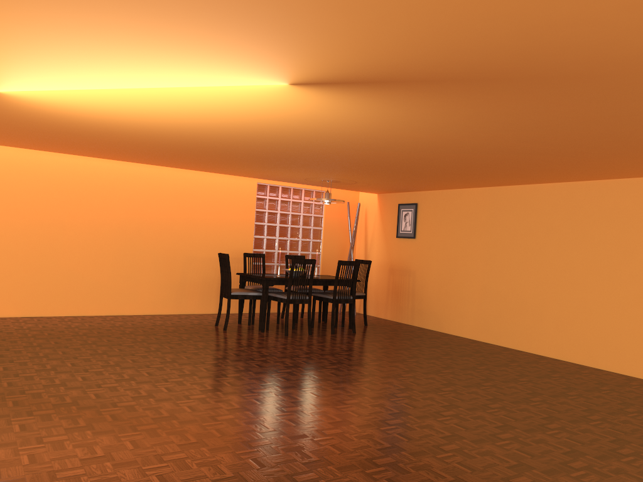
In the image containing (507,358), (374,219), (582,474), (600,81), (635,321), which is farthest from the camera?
(374,219)

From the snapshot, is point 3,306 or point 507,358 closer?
point 507,358

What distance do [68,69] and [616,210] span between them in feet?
14.8

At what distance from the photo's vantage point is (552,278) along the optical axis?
17.9 ft

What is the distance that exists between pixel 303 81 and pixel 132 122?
1.70 metres

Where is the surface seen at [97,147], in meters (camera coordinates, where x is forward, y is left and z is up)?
(5.08, 2.04, 0.85)

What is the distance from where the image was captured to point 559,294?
5.40 m

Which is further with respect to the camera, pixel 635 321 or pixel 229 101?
pixel 635 321

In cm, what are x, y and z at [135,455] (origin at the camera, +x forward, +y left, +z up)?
(242, 81, -94)

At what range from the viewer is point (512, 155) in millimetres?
4129

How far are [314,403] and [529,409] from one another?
1.38 metres

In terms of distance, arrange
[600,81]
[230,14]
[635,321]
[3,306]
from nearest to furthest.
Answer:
[230,14] → [600,81] → [635,321] → [3,306]

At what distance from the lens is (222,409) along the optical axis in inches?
124

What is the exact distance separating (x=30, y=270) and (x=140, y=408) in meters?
3.54

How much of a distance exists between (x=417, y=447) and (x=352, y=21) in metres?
2.00

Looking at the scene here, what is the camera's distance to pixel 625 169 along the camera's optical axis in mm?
4421

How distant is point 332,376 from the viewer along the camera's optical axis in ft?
13.5

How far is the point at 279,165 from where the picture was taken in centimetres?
549

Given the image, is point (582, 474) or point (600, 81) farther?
point (582, 474)

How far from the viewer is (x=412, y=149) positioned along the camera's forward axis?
4.16 meters

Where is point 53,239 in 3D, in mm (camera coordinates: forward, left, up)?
(5992, 2889, 17)

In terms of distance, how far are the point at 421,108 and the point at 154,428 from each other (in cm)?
213

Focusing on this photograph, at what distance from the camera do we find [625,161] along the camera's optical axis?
409 cm
